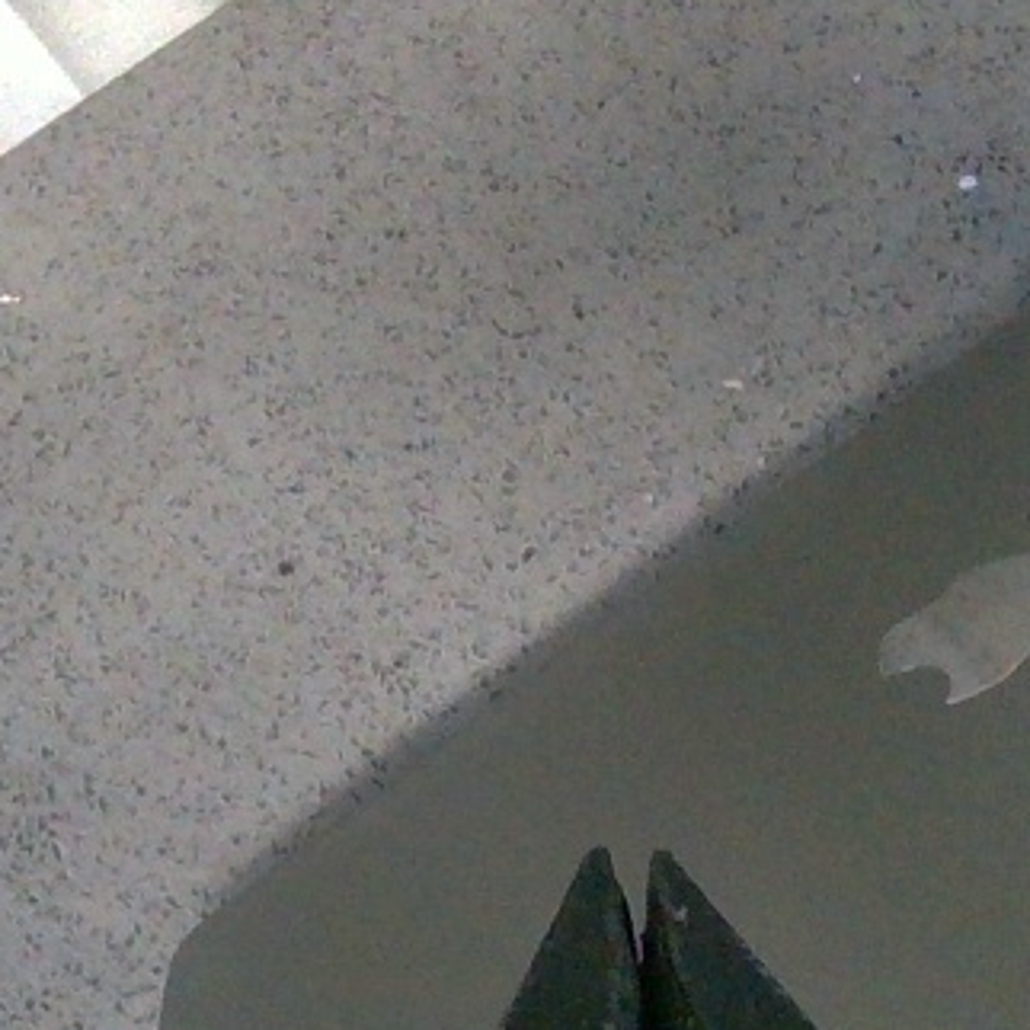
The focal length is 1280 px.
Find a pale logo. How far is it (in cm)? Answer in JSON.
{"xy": [996, 625], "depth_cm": 25.8}
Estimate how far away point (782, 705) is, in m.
0.263
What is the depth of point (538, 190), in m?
0.324
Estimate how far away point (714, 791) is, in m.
0.261
